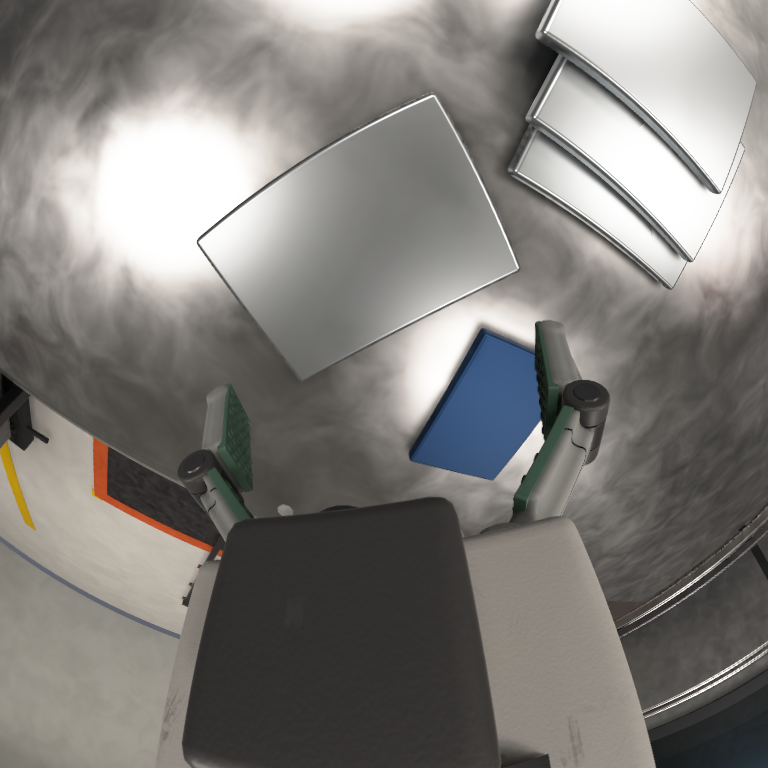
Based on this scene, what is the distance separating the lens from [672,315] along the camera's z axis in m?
0.241

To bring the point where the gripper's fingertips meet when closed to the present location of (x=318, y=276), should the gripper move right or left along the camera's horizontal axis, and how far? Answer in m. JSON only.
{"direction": "left", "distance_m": 0.039}

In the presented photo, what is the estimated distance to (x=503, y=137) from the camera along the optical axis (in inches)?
6.90

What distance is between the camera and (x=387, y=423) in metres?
0.292

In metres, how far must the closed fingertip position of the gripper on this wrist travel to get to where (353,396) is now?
0.121

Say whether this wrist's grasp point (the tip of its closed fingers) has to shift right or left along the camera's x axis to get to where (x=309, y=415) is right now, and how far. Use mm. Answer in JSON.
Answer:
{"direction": "left", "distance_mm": 60}

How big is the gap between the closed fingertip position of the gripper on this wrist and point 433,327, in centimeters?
10.1

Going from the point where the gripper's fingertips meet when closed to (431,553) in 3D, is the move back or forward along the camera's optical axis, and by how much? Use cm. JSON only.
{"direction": "back", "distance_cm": 12.3}

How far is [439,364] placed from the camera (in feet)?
0.864

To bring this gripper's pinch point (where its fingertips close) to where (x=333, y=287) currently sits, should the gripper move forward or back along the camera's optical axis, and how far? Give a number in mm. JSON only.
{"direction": "forward", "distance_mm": 54}

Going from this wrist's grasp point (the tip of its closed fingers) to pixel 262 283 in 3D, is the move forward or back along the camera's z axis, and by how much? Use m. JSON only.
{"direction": "forward", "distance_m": 0.050}

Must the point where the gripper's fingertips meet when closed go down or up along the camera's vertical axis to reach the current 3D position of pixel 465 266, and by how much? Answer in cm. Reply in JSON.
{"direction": "up", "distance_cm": 6.7}

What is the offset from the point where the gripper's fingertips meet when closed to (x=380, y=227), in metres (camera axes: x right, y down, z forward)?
(-0.001, -0.086, 0.035)

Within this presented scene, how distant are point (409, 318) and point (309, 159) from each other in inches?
4.54

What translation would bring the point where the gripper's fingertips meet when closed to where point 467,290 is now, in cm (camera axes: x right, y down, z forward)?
(5.3, -5.4, 5.7)

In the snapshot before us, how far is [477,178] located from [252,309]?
16.0 cm

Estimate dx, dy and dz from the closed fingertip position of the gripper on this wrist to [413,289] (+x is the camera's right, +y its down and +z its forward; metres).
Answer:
(0.019, -0.054, 0.057)

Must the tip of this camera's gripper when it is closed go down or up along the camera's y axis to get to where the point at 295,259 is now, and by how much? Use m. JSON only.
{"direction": "up", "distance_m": 0.070}

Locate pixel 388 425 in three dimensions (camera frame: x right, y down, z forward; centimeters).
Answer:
(0.4, 3.4, 29.4)

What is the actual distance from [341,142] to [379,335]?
12.2 cm
